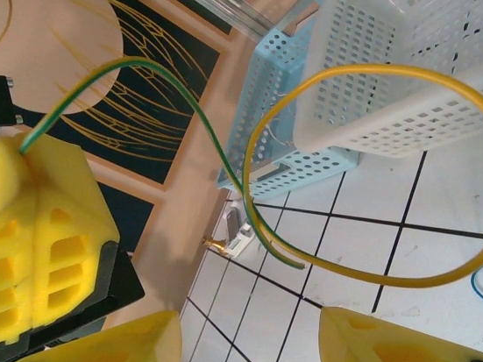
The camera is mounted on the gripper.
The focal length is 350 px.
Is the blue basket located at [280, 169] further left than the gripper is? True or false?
false

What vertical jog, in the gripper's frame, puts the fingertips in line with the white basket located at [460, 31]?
In the end effector's frame, the vertical correction needed to align with the white basket located at [460, 31] is 7.0 cm up.

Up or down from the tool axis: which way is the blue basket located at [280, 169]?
In gripper coordinates, the vertical direction toward the blue basket located at [280, 169] is down.

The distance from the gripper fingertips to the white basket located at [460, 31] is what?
Straight-line range from the fingertips to the white basket located at [460, 31]: 38.3 cm.

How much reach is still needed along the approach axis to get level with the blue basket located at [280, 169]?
The blue basket located at [280, 169] lies ahead of the gripper tips, along the gripper axis, by 33.2 cm.

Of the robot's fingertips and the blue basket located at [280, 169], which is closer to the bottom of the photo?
The robot's fingertips are closer to the bottom edge than the blue basket located at [280, 169].

